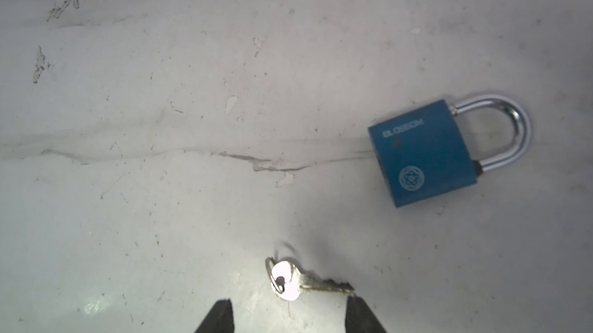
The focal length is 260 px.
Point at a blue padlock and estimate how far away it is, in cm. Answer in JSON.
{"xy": [428, 165], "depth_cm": 11.5}
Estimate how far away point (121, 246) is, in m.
0.17
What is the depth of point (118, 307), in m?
0.17
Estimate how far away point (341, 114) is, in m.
0.14
